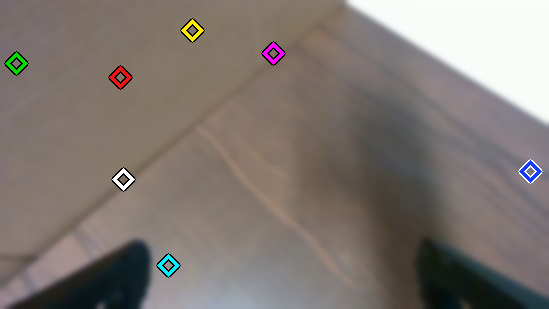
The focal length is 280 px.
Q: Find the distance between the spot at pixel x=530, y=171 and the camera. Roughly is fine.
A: 37 centimeters.
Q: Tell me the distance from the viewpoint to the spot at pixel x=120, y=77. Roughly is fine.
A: 26 centimeters.
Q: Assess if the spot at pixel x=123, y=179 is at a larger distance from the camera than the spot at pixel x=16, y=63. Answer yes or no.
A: Yes.
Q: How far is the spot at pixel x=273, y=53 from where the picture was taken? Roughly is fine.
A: 42 centimeters.
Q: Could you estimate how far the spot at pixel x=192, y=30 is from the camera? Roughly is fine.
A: 28 centimeters.
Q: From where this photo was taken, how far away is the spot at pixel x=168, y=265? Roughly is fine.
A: 32 centimeters.
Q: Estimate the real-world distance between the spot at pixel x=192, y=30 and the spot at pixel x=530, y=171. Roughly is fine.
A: 46 centimeters.
